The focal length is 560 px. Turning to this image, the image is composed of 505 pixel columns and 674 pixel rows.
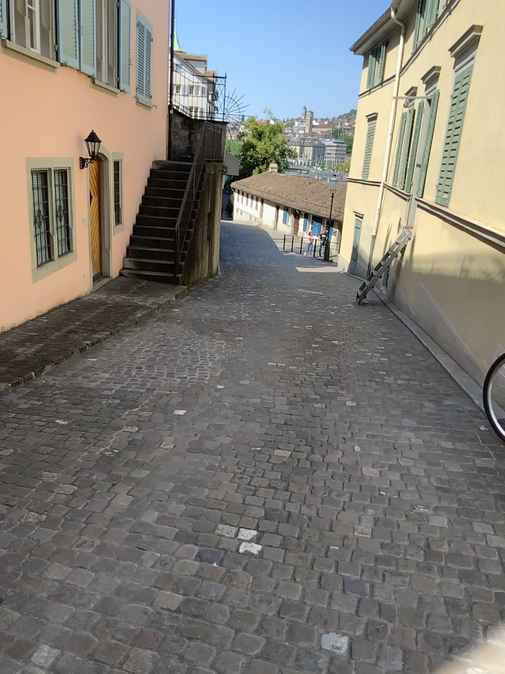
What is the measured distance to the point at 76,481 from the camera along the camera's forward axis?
2.97 meters

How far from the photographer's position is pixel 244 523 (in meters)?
2.65

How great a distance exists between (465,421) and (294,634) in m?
2.49

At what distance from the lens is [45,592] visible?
2.13 meters

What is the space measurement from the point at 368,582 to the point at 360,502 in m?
0.62

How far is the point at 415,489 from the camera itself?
3.04m

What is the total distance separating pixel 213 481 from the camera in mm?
3047

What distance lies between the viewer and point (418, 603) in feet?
7.16

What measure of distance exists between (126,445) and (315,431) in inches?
48.9

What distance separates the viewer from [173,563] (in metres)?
2.34

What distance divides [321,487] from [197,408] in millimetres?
1359

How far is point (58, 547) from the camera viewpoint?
7.88ft

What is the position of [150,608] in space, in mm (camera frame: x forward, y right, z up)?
(2078, -383, -1008)

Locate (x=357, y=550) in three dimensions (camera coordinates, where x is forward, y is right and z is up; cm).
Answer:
(249, 46, -95)

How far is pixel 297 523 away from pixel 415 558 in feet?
1.81

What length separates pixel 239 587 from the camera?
2215 mm

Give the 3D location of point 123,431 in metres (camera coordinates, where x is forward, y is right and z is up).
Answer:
(3.67, -0.85, -0.63)
